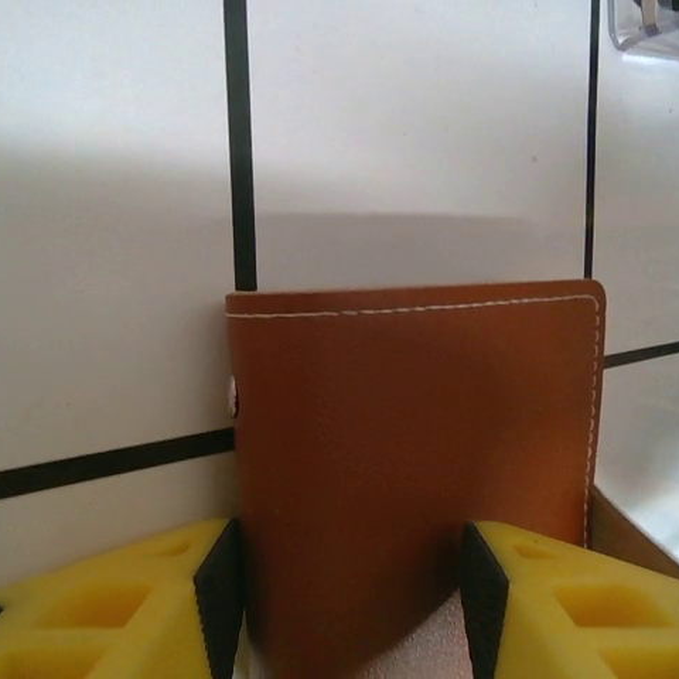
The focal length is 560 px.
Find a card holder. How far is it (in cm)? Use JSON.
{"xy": [418, 425], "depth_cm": 9.0}
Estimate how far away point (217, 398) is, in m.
0.091
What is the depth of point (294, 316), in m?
0.078
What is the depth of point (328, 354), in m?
0.080
